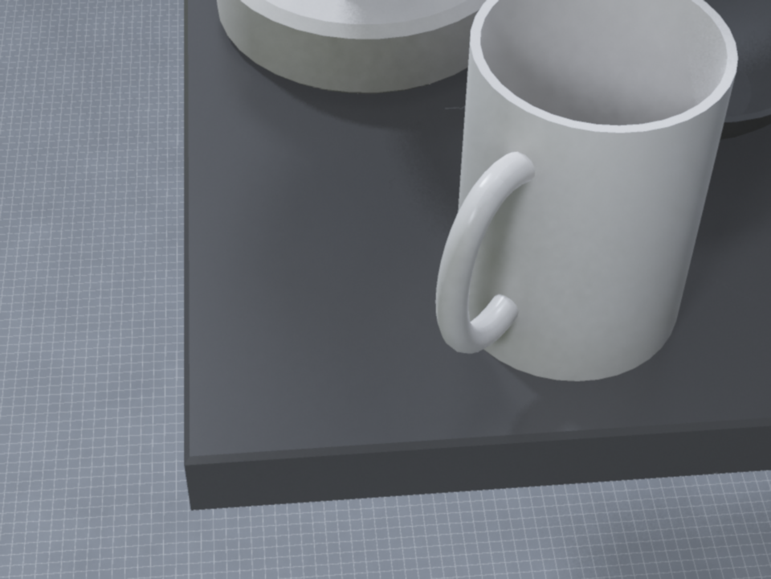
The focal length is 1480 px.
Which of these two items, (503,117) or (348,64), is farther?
(348,64)

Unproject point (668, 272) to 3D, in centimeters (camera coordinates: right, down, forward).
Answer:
(9.1, -0.6, 47.8)

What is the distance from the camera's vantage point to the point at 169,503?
1.309m

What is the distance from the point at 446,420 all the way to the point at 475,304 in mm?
42

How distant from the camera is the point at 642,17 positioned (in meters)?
0.481

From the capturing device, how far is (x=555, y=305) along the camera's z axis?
0.477 meters

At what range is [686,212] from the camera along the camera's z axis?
18.13 inches

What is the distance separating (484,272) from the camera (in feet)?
1.598

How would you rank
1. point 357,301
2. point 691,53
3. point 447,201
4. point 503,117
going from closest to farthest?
point 503,117, point 691,53, point 357,301, point 447,201

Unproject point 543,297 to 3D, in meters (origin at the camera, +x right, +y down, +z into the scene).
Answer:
(0.051, 0.003, 0.476)

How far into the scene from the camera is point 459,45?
1.957ft

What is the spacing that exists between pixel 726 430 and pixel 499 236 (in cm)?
10.4

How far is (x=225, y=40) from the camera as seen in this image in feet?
2.052

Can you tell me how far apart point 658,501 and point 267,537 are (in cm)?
34.8

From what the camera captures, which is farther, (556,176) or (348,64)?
(348,64)

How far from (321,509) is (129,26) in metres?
0.730

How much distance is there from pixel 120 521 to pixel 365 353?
837 millimetres

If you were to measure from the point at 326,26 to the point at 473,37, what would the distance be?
5.57 inches

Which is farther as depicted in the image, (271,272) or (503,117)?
(271,272)

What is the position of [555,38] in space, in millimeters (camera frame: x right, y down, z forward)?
(56, -83, 491)

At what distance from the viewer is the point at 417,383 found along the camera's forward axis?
0.502 m

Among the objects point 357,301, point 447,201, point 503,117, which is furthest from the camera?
point 447,201

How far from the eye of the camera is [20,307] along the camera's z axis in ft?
4.800
